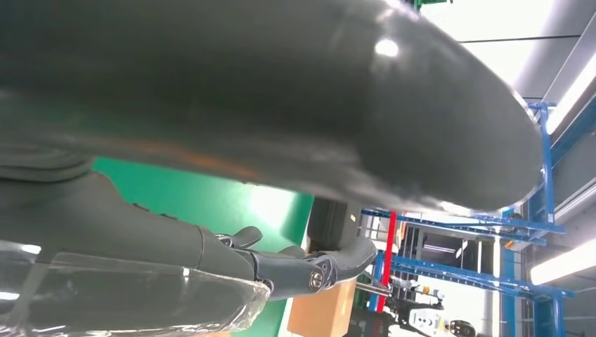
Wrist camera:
Distance from the spot at pixel 295,303 to the spot at pixel 287,240? Give it in metres. Number only.
0.225
If I'm looking through this camera, how far away is the spot at pixel 287,240? Give it in metres. Number only.
0.732
What distance is the spot at pixel 295,303 from the camera at? Give it in metres. Number only.
0.835
